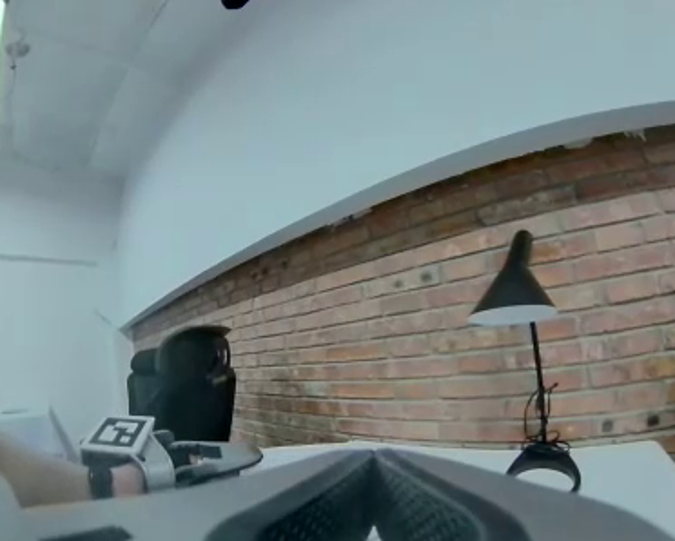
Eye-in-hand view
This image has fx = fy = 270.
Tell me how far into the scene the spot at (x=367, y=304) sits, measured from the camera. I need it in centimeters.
80.6
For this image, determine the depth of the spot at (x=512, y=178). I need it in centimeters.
59.1
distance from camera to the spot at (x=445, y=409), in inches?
24.1
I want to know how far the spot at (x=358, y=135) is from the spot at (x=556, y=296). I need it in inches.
25.3
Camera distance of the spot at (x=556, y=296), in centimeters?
49.8
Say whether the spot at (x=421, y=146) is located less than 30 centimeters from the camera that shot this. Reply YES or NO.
NO
